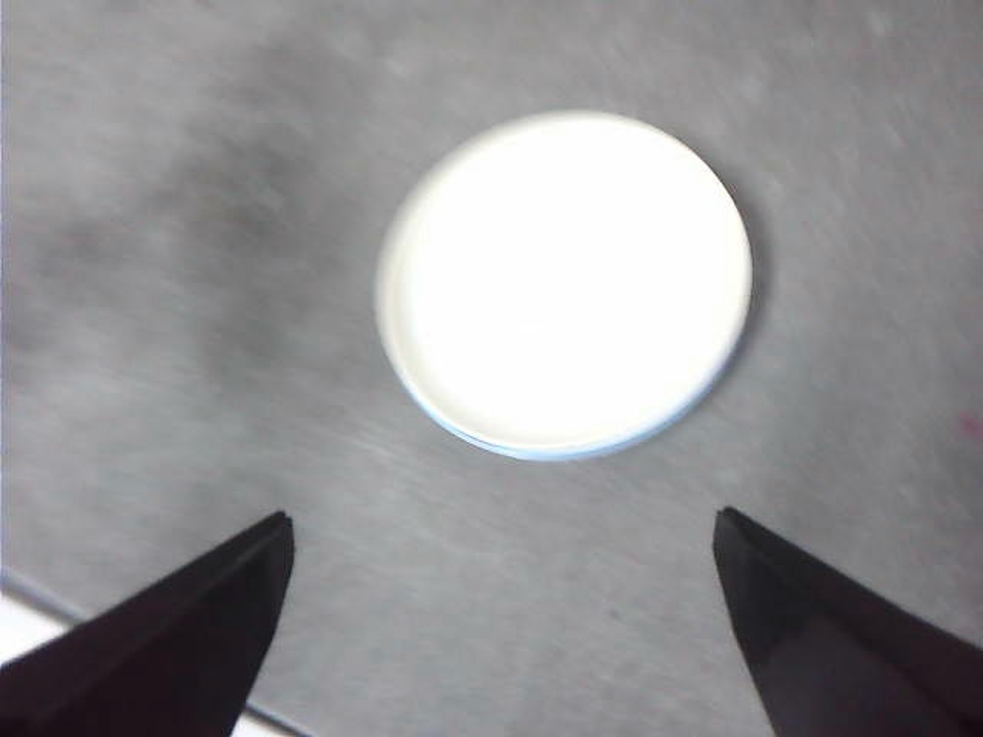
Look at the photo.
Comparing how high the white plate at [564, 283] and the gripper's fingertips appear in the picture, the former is higher.
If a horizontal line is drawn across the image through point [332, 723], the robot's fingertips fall above it.
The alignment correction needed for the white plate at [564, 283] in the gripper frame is 1.4 in to the right and 1.2 in down.
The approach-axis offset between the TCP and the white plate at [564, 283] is 11.6 in.
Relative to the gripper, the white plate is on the right.
